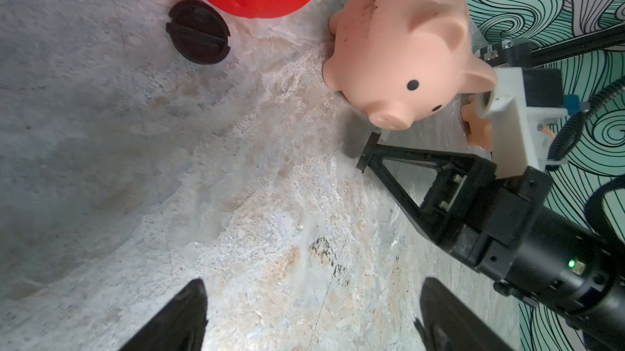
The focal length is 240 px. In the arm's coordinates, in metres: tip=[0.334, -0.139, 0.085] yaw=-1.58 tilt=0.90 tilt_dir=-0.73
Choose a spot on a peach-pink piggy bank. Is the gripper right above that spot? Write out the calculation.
Peach-pink piggy bank: pixel (403, 62)
Going straight down, the gripper lands at: (233, 249)
Offset right in the image ~ 0.079 m
Offset up in the image ~ 0.113 m
Image right, in the arm's axes = (cos(yaw), sin(yaw)) = (cos(-1.58), sin(-1.58)) = (-0.009, -1.000)
Image up, in the arm's axes = (-sin(yaw), cos(yaw)) = (1.000, -0.009)
Move = offset right * image right + offset up * image up = 0.079 * (-0.009, -1.000) + 0.113 * (1.000, -0.009) = (0.112, -0.080) m
New position = tip + move = (0.334, -0.139) + (0.112, -0.080) = (0.446, -0.219) m
Distance to move = sqrt(0.112**2 + (-0.080)**2) = 0.138 m
Lined up (within 0.02 m)? 0.138 >= 0.02, so no
